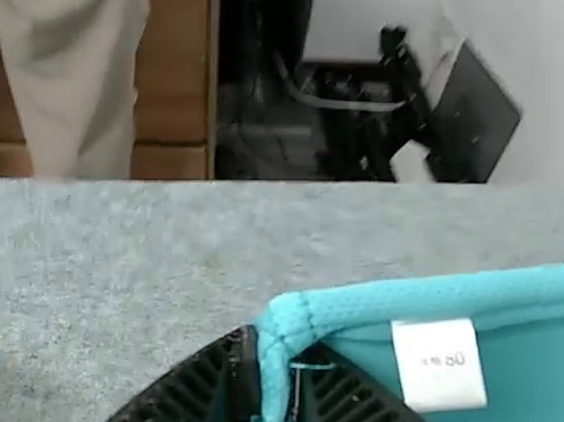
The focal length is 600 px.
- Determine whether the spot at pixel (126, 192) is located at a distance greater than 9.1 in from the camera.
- yes
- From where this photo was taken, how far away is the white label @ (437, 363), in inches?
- roughly 4.9 in
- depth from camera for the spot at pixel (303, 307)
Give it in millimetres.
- roughly 123 mm
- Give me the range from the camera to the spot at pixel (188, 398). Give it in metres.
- roughly 0.102 m
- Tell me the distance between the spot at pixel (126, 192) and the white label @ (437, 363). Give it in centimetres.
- roughly 32.5 cm
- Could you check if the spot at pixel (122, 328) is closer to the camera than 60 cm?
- yes
